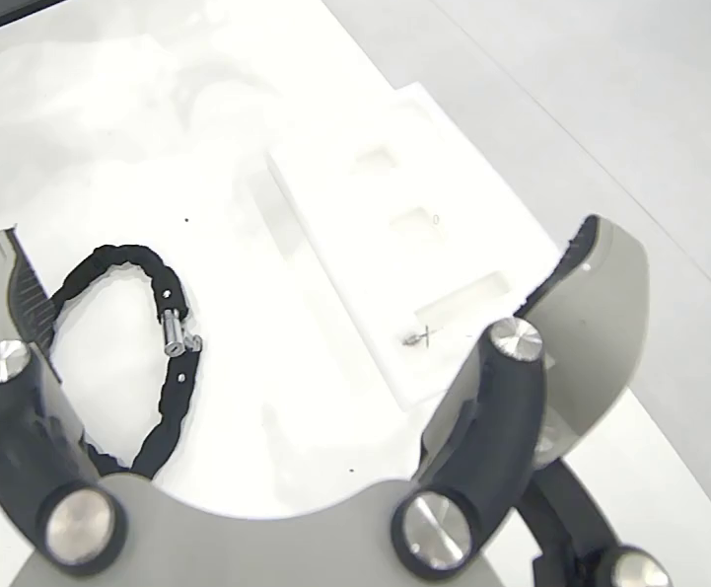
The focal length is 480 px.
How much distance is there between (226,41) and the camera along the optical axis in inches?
23.48

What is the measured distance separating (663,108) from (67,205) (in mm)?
1582

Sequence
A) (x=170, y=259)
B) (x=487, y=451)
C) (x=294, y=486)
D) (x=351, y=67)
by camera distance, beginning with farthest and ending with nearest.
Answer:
(x=351, y=67) > (x=170, y=259) > (x=294, y=486) > (x=487, y=451)

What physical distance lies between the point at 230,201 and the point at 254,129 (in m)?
0.10

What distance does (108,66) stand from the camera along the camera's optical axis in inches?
22.61

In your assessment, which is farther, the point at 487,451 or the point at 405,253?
the point at 405,253

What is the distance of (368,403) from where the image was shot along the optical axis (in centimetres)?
46.5

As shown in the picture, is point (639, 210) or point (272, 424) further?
point (639, 210)

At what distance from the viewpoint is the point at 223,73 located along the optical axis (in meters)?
0.58

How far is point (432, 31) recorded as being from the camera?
1.46 meters

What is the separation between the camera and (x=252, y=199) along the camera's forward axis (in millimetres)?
521

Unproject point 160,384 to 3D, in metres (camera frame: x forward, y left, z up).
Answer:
(0.455, 0.192, -0.089)

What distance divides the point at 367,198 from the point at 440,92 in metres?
1.04

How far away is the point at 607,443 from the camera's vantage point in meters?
0.47

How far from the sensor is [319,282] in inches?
19.54

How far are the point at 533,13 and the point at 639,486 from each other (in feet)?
5.09

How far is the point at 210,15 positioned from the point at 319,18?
0.17 meters

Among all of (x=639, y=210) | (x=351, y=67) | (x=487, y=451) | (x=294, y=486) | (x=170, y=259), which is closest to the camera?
(x=487, y=451)

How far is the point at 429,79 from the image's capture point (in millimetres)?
1391

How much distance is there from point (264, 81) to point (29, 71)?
35.1cm

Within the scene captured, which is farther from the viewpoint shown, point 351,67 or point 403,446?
point 351,67

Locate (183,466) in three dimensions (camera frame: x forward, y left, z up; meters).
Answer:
(0.436, 0.157, -0.156)

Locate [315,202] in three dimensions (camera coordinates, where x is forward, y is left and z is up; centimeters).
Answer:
(48.2, 4.5, 9.3)
